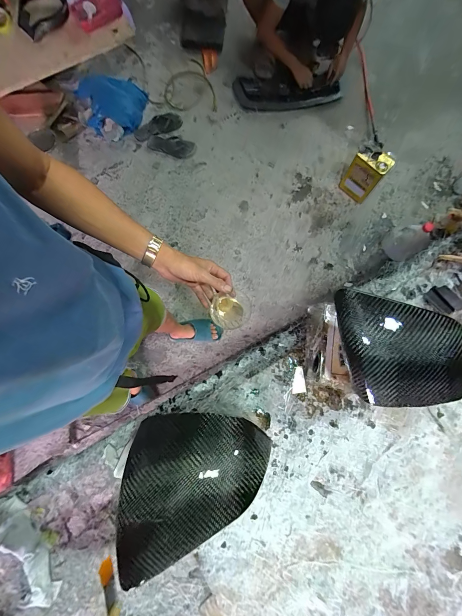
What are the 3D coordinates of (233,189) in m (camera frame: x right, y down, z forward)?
(0.015, -0.651, 1.542)

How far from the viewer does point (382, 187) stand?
1470 millimetres

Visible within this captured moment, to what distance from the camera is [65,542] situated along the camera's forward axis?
539 millimetres

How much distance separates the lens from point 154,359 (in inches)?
53.19

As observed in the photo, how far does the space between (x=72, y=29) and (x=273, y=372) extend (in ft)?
5.649

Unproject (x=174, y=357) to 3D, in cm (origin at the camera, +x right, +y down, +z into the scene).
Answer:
(-27.2, 24.1, 135.7)

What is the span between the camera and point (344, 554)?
54.7 centimetres

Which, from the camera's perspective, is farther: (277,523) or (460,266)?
(460,266)

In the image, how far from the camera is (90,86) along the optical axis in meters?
1.490

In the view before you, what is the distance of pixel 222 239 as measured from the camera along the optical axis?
1.449m

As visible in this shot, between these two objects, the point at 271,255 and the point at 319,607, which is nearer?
the point at 319,607

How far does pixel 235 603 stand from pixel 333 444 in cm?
34.1

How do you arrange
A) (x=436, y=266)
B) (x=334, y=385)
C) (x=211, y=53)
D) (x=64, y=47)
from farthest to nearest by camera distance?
(x=211, y=53), (x=64, y=47), (x=436, y=266), (x=334, y=385)

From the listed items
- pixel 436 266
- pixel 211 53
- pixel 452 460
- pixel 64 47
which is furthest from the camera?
pixel 211 53

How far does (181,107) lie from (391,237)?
1352 mm

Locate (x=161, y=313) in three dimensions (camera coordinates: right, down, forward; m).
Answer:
(-0.214, 0.018, 0.865)

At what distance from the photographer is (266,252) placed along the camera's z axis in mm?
1427

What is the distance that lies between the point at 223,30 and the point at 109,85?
28.50 inches

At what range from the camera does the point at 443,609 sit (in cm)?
53.1

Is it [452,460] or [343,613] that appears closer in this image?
[343,613]

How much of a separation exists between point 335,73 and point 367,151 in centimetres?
67.9

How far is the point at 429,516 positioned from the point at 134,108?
193.6 centimetres

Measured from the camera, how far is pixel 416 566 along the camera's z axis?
21.49 inches
